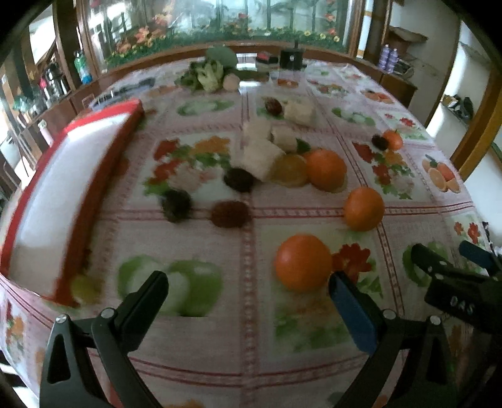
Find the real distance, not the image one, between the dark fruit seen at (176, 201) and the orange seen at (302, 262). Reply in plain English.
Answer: Taking depth into account, the dark fruit seen at (176, 201) and the orange seen at (302, 262) are 97 mm apart.
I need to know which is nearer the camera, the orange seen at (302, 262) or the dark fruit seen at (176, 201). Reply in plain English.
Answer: In the depth comparison of the orange seen at (302, 262) and the dark fruit seen at (176, 201), the closer one is the orange.
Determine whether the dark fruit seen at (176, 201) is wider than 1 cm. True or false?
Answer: true
